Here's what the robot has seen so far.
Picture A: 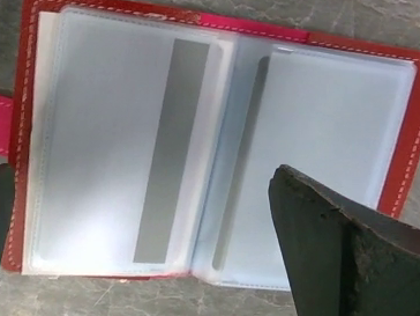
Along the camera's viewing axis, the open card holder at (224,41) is 0.15 m out.
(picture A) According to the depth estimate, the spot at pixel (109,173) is 0.16 m from the camera.
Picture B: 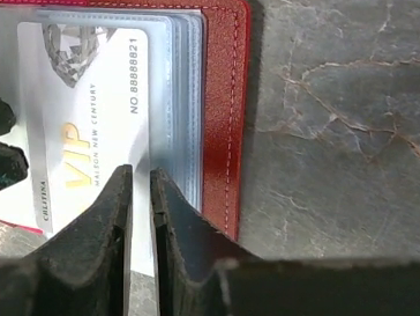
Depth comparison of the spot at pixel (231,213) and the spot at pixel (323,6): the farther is the spot at pixel (231,213).
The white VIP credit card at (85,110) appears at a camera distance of 0.15 m.
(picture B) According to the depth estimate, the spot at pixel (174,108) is 0.14 m from the camera.
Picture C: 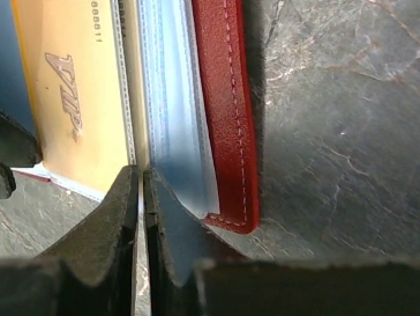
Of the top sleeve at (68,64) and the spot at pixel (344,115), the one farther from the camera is the top sleeve at (68,64).
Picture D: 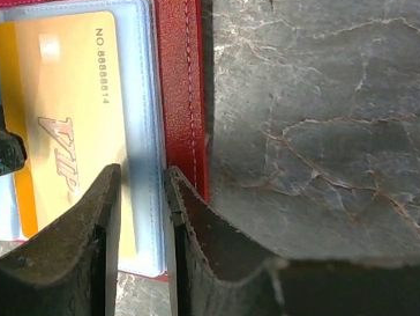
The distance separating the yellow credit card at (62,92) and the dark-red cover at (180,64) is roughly 0.04 m.
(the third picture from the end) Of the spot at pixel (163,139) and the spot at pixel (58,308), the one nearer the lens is the spot at pixel (58,308).
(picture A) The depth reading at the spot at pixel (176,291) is 0.20 m.
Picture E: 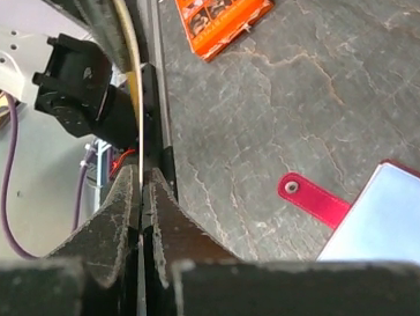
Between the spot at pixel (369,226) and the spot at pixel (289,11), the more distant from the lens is the spot at pixel (289,11).
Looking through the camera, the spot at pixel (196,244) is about 0.09 m away.
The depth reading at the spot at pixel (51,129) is 0.73 m.
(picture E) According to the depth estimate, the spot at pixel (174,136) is 0.51 m from the camera.
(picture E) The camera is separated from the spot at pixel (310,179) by 0.38 m.
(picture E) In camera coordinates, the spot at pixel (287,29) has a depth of 0.46 m.
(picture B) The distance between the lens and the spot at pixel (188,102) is 0.14 m.
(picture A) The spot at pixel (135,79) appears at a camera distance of 0.15 m.
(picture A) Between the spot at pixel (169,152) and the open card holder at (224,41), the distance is 0.04 m.
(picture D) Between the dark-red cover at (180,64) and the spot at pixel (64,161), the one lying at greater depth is the spot at pixel (64,161).
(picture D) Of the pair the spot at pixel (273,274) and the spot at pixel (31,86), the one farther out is the spot at pixel (31,86).
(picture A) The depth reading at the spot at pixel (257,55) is 0.16 m.
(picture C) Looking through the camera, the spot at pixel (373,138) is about 0.11 m away.
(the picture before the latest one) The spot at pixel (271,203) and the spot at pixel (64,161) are 0.07 m apart.
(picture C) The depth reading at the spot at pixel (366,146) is 0.12 m.
